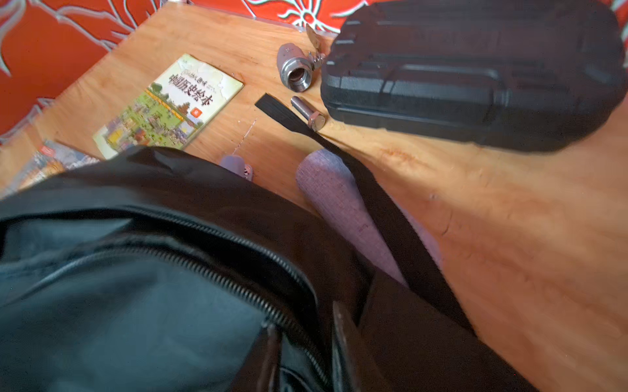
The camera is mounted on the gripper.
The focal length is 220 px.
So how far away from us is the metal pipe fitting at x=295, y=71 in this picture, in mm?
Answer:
About 313 millimetres from the camera.
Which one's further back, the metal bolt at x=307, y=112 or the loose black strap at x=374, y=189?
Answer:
The metal bolt is farther.
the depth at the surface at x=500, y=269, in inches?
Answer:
About 7.3 inches.
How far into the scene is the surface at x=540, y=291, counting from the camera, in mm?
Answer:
Close to 174 millimetres.
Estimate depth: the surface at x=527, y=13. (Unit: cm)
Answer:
20.4 centimetres, roughly.
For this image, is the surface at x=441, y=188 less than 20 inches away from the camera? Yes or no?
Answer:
Yes.
